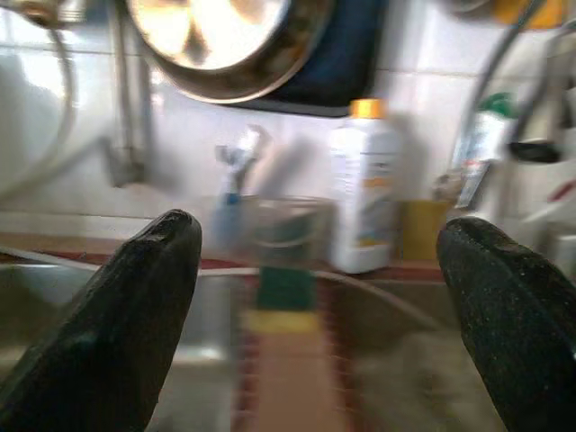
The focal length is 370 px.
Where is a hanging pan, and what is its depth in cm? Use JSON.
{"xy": [226, 40], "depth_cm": 42.5}
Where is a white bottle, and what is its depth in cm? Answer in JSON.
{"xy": [364, 189], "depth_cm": 45.0}
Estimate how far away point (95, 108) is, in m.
0.51
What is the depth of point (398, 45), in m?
0.50
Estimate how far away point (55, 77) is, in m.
0.50
